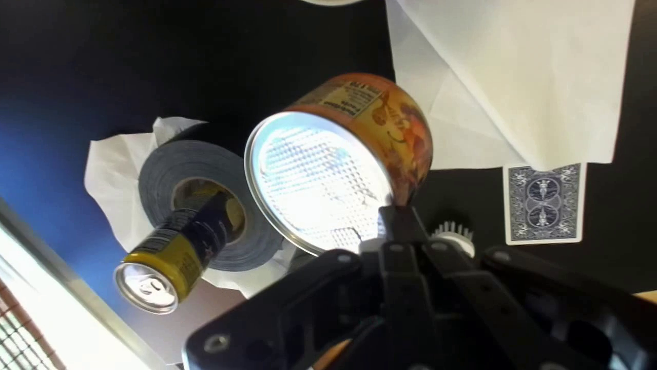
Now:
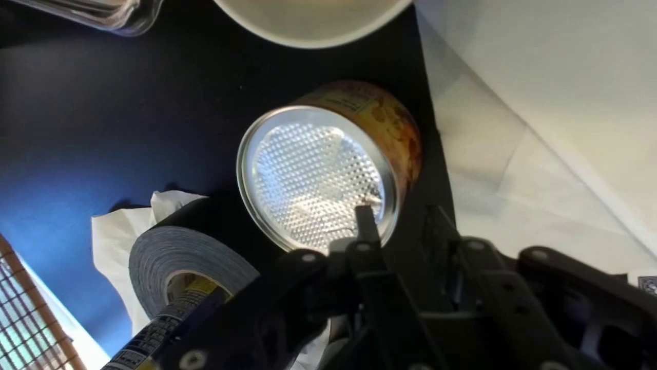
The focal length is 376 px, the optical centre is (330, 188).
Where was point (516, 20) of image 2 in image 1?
out of view
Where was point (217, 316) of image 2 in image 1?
on the gripper
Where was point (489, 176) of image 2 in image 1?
[424, 102]
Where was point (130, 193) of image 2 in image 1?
[128, 120]
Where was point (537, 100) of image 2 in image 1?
[456, 50]
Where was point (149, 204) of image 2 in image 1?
[150, 129]
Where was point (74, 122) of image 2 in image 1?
[77, 53]
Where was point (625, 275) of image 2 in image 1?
[501, 168]
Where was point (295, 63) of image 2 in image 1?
[292, 14]
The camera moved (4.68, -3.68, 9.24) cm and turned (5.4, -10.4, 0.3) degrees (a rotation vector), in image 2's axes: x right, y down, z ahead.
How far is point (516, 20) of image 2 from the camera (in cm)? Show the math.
Match in image 1: out of view, so can't triangulate
Estimated depth ≈ 17.3 cm
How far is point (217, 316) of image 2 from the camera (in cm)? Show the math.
Match in image 1: it moves with the camera, so can't triangulate
Estimated depth ≈ 9.5 cm
